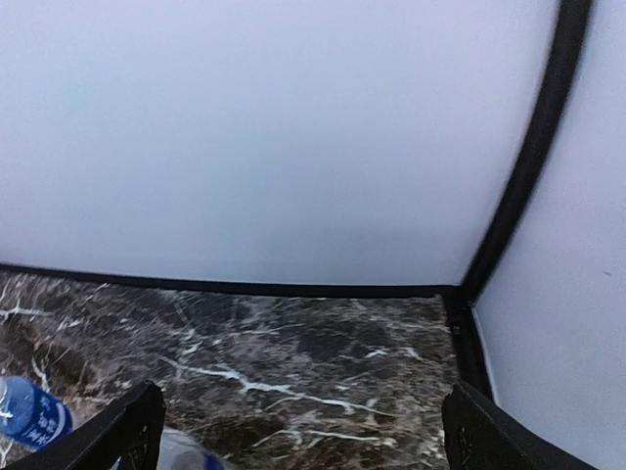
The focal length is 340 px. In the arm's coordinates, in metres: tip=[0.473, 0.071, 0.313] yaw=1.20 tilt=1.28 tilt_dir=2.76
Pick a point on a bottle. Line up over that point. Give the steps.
Bottle: pixel (40, 425)
Where the gripper would land: below the image
Gap right in the image ~ -0.243 m
Gap up in the image ~ 0.002 m
Image right, in the arm's axes = (cos(yaw), sin(yaw)) = (cos(1.20), sin(1.20)) = (0.362, 0.932)
Image up, in the arm's axes = (-sin(yaw), cos(yaw)) = (-0.932, 0.362)
Move = gap right * image right + gap up * image up = -0.243 * (0.362, 0.932) + 0.002 * (-0.932, 0.362) = (-0.090, -0.226) m
Goal = tip + move = (0.473, 0.071) + (-0.090, -0.226) = (0.383, -0.155) m
Distance to move = sqrt((-0.090)**2 + (-0.226)**2) = 0.243 m
Lined up before moving (within 0.02 m)? 0.243 >= 0.02, so no
